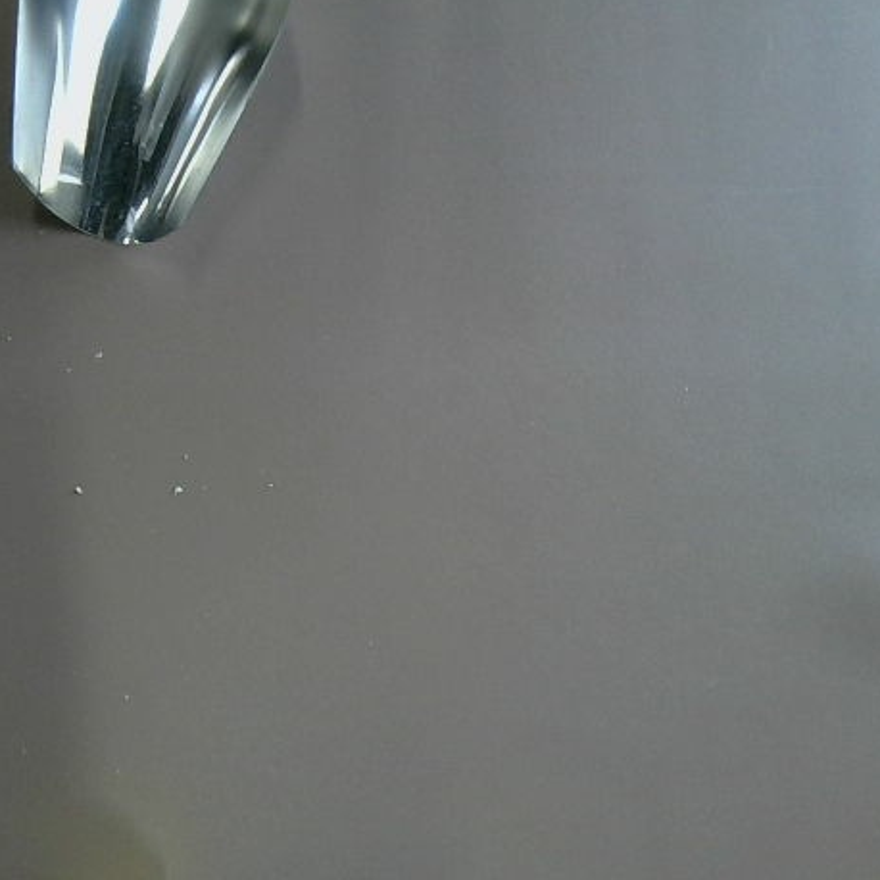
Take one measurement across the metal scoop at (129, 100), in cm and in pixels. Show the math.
Physical size ≈ 8.8 cm
Edge pixels: (14, 100), (248, 100)
Size in the image = 248 − 14 = 234 px
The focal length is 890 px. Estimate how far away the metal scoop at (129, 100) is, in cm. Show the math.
Depth = focal length × physical size / size in the image = 890 × 8.8 / 234 = 33.5 cm
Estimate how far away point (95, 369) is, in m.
0.36
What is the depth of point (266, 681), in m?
0.37
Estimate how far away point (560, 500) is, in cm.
38.3
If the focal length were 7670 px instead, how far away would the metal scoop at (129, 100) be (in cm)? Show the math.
Depth = focal length × physical size / size in the image = 7670 × 8.8 / 234 = 288.4 cm
